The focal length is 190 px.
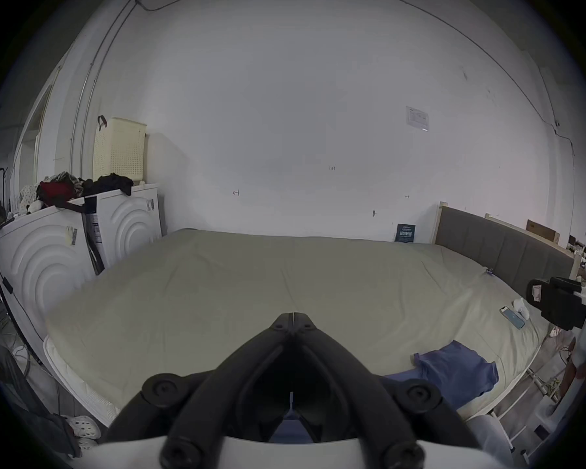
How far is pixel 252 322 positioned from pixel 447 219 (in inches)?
57.02

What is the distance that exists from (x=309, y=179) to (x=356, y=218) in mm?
430

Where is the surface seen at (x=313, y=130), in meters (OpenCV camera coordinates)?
(0.133, -0.691, 1.095)

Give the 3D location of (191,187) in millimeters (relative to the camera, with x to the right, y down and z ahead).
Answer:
(-744, -349, 1200)

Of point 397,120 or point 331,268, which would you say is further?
point 397,120

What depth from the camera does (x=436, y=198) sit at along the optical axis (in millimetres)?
1201

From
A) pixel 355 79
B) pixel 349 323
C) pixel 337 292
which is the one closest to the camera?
pixel 349 323

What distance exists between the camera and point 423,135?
1.065 m

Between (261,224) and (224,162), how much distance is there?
0.506 m

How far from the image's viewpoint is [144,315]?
1.257 ft

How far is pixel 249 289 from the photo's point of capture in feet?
1.916

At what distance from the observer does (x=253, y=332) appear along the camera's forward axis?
405 millimetres

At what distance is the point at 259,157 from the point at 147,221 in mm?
875

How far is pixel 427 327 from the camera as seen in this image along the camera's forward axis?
0.406m

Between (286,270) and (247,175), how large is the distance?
0.757 meters

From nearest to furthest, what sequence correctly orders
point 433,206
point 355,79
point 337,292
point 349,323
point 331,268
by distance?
point 349,323 < point 337,292 < point 331,268 < point 355,79 < point 433,206

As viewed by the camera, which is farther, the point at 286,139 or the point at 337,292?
the point at 286,139

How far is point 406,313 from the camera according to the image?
474mm

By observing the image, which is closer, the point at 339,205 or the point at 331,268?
the point at 331,268

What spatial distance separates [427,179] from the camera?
1163 mm

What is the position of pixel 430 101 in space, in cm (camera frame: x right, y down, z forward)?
(111.3, -109.9, 96.7)

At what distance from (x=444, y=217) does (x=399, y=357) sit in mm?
1259

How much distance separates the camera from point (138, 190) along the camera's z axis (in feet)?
2.846
